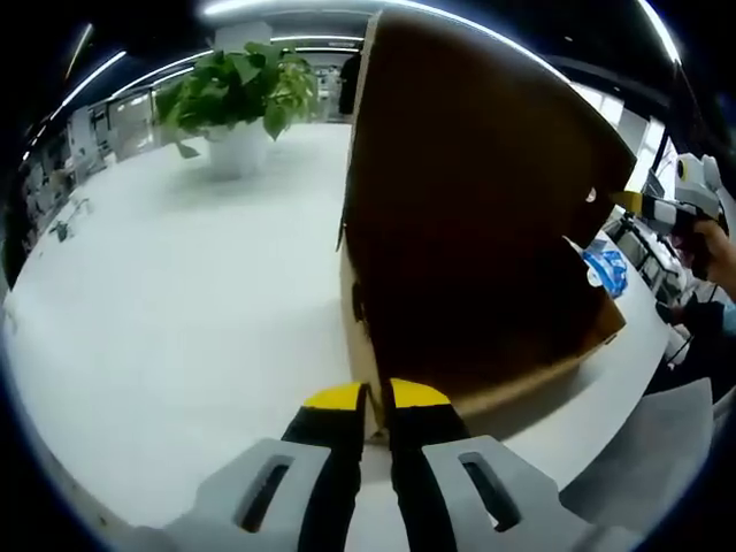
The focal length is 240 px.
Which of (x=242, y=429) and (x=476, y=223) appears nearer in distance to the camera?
(x=242, y=429)

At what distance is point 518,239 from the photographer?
23.0 cm

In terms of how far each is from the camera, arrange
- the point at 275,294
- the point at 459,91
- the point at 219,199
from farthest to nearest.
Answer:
the point at 219,199, the point at 275,294, the point at 459,91

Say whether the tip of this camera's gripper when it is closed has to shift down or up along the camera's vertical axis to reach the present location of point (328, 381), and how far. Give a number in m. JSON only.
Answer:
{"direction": "down", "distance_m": 0.041}

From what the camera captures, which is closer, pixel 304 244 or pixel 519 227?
pixel 519 227

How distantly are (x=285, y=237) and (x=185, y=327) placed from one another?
177mm

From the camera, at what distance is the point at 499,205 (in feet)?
0.664

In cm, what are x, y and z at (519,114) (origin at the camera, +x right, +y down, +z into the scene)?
(12.2, -13.6, 14.8)

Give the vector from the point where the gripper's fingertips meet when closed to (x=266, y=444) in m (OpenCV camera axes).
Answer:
(-0.031, 0.002, -0.069)

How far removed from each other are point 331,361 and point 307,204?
273 millimetres

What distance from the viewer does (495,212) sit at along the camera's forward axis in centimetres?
20.6

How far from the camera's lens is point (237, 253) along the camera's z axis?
27.8 centimetres

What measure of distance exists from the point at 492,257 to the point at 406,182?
130 millimetres

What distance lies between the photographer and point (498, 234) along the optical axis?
222mm

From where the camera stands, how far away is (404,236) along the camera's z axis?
0.675ft

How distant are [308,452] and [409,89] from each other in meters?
0.196

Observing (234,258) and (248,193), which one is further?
(248,193)

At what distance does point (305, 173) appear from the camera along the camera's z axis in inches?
18.47

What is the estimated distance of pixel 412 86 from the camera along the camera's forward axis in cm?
12.8

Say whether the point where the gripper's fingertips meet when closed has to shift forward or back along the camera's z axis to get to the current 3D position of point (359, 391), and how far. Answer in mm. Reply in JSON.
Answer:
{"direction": "back", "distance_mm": 27}

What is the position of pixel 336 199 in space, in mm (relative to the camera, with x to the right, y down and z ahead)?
(-70, -127, 401)

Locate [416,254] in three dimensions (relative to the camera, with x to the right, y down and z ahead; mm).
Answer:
(37, -17, 220)

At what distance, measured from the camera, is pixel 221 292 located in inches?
9.15

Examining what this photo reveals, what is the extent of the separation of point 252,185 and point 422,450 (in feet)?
1.618

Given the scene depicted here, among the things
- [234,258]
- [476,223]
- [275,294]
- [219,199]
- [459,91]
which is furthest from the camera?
[219,199]

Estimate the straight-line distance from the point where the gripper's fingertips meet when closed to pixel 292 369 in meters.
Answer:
0.102

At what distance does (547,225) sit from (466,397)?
205 millimetres
